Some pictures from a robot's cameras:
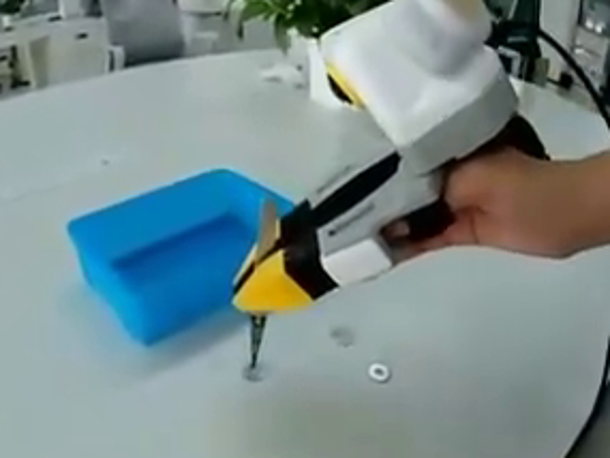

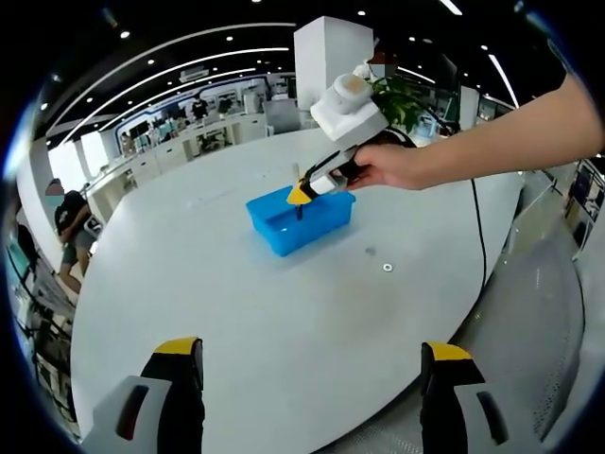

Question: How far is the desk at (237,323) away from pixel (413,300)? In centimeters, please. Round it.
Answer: approx. 24 cm

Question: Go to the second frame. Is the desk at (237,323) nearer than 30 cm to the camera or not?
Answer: yep

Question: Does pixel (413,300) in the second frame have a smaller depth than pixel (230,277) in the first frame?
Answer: yep

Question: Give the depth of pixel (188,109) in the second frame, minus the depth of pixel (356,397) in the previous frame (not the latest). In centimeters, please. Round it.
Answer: 316 cm

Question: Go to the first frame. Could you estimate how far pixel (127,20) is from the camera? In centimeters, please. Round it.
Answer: approx. 224 cm

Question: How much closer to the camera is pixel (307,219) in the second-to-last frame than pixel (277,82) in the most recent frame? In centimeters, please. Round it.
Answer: 409 cm

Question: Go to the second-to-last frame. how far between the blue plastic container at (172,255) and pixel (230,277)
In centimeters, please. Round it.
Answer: approx. 9 cm

